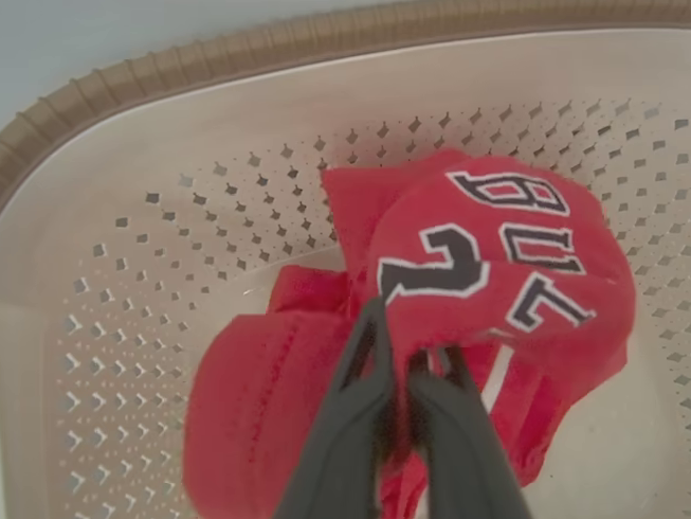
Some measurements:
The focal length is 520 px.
A straight line from the surface at x=10, y=102 to the basket at x=401, y=31 would be 12.3 centimetres long.
A straight line from the surface at x=77, y=397 to the surface at x=363, y=49 would be 16.2 centimetres long.
A straight line from the surface at x=323, y=135 to the surface at x=565, y=0 would be 9.2 centimetres long.
